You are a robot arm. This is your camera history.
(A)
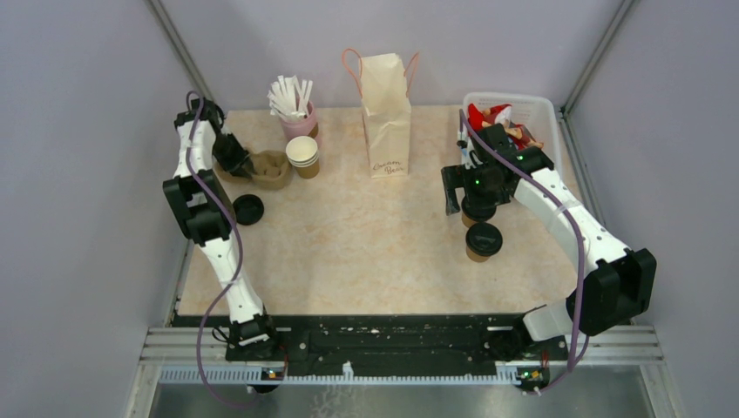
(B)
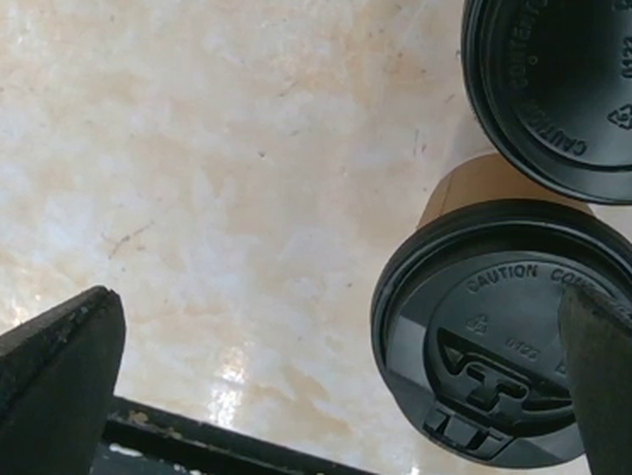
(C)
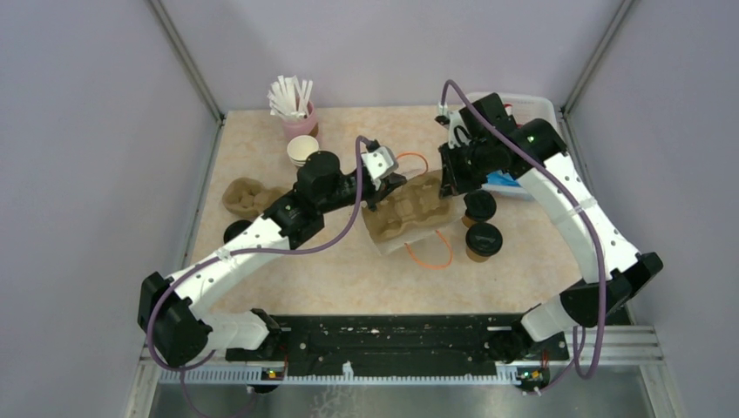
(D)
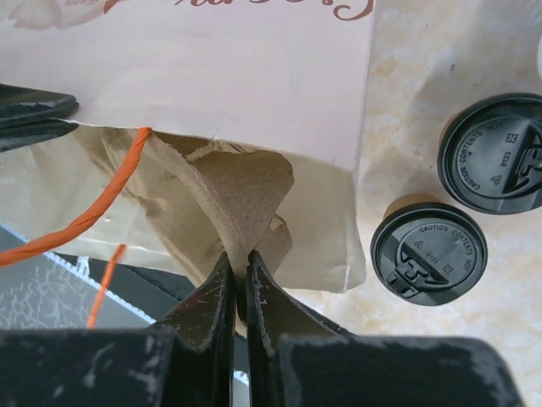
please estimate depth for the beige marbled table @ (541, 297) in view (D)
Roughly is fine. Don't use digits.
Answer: Thirty-nine centimetres
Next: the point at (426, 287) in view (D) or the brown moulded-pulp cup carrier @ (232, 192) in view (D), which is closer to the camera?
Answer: The brown moulded-pulp cup carrier @ (232, 192) in view (D)
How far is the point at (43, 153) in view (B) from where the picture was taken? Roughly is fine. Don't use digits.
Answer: Thirty-three centimetres
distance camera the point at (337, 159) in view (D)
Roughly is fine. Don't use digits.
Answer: Eleven centimetres
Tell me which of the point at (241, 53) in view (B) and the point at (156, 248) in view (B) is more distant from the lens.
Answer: The point at (156, 248) in view (B)
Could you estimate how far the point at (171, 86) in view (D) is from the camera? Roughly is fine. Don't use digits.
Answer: Thirteen centimetres
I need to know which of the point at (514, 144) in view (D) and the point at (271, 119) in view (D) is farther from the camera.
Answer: The point at (514, 144) in view (D)
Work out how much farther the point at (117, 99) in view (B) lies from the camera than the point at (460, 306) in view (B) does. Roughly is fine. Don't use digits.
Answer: Ten centimetres
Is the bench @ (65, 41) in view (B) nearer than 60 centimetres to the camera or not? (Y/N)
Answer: Y
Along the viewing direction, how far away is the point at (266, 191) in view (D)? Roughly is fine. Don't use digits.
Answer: Fifteen centimetres
